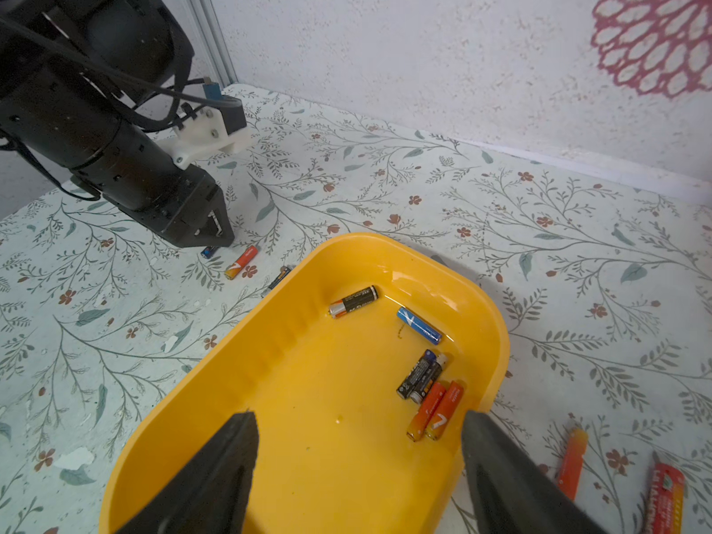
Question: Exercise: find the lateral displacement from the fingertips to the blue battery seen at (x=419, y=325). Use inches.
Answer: 2.1 right

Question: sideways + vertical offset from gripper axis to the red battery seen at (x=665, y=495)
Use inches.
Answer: 7.5 right, then 4.6 down

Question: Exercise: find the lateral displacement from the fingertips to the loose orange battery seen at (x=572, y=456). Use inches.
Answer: 5.7 right

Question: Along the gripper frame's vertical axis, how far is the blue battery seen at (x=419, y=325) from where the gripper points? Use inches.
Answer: 3.1 down

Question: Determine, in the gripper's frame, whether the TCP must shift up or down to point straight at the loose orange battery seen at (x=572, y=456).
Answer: down

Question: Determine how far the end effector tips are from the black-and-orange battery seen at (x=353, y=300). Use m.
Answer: 0.193

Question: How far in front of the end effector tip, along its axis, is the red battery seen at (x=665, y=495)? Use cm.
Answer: 4.5

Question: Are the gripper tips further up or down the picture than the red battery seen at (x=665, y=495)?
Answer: up

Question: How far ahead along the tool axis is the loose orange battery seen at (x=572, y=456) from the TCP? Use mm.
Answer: 66

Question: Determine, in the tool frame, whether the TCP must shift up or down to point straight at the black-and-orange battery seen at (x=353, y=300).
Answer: down

